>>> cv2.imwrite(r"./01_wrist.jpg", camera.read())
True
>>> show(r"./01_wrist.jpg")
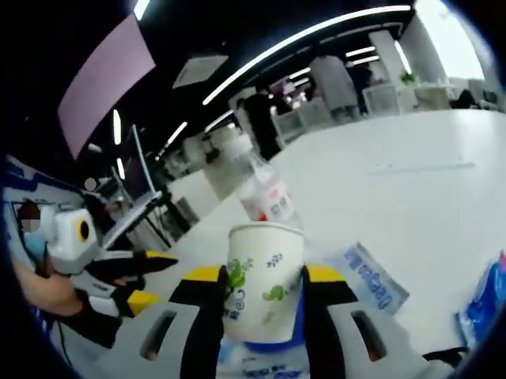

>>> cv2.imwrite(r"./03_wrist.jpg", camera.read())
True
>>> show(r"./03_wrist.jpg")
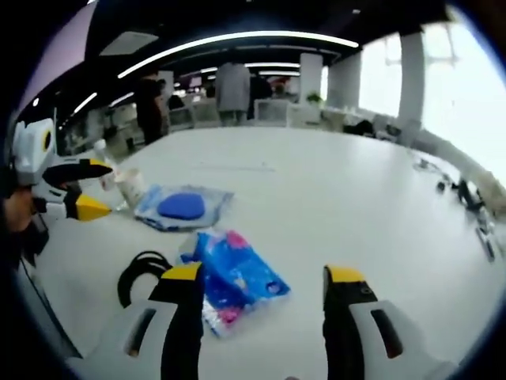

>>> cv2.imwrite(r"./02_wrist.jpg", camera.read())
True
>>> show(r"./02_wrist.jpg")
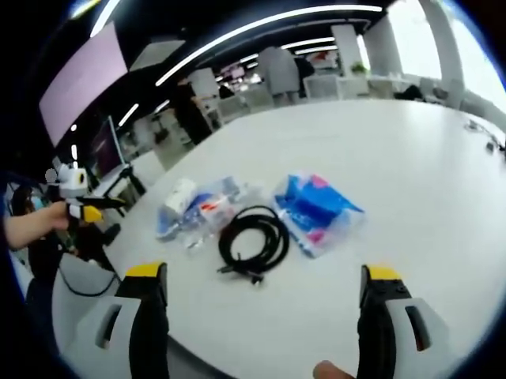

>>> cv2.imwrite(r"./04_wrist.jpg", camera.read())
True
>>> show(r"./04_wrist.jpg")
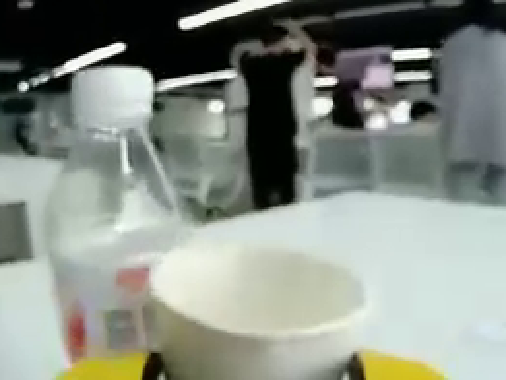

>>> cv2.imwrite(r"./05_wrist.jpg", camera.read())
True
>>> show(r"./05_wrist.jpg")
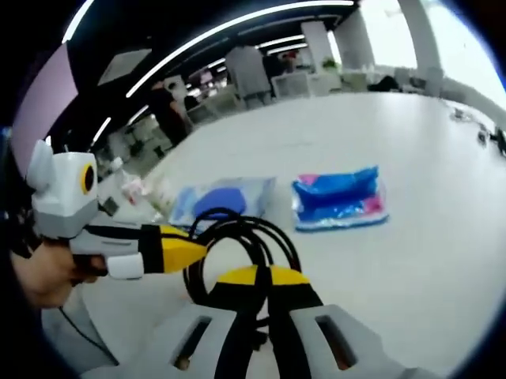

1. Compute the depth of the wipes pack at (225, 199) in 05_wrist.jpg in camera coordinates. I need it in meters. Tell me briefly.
Estimated at 0.296m.
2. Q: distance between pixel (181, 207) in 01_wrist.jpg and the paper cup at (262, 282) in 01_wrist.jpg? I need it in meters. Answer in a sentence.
It's about 1.878m.
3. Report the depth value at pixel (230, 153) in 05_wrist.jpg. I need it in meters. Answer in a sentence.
It's 0.487m away.
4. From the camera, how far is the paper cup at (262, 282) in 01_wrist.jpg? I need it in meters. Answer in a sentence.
I'd say 0.095m.
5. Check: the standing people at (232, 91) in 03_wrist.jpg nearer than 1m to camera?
no
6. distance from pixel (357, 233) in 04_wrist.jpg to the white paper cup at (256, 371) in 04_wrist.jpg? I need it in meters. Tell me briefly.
About 0.527m apart.
